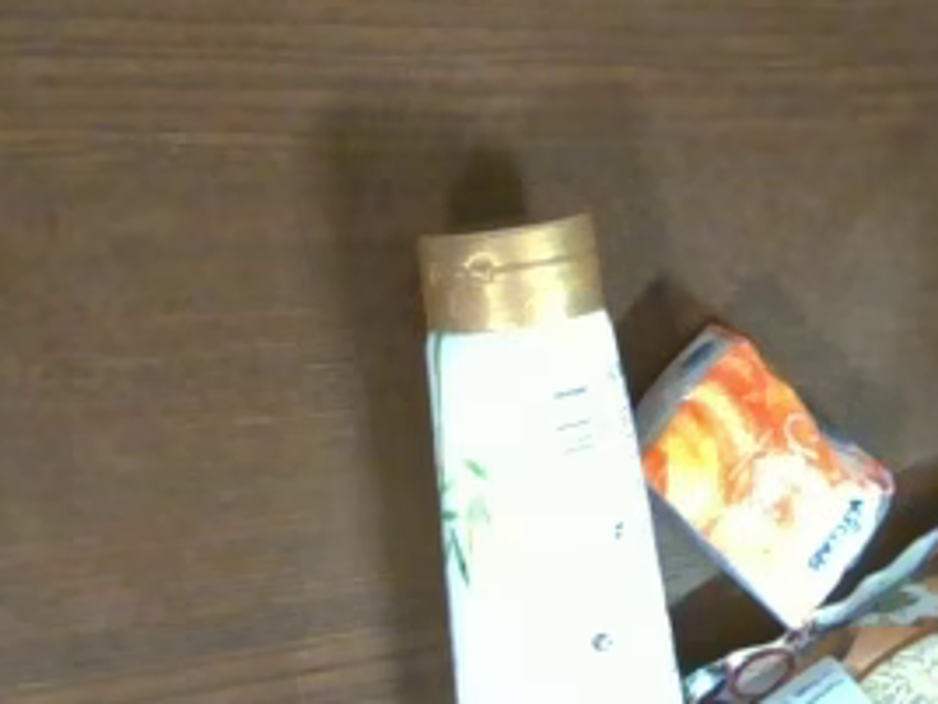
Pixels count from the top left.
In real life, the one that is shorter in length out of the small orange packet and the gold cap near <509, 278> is the gold cap.
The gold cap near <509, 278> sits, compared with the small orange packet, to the left in the photo.
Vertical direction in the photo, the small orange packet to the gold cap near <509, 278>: up.
